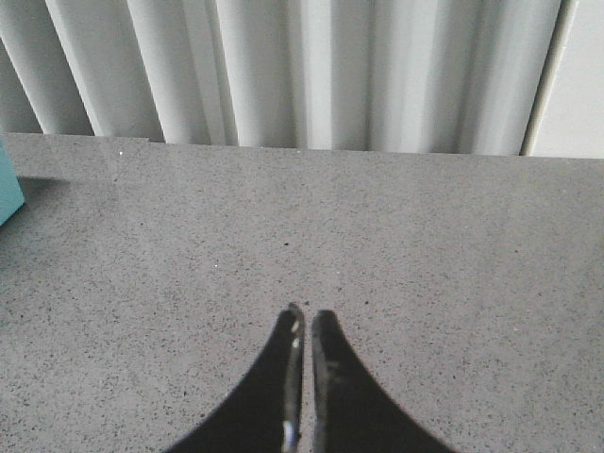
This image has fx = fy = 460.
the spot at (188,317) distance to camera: 18.0in
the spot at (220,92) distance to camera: 26.8in
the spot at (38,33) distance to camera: 27.4in
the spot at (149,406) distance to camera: 15.3in
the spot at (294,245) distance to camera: 20.9in
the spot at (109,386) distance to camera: 15.9in
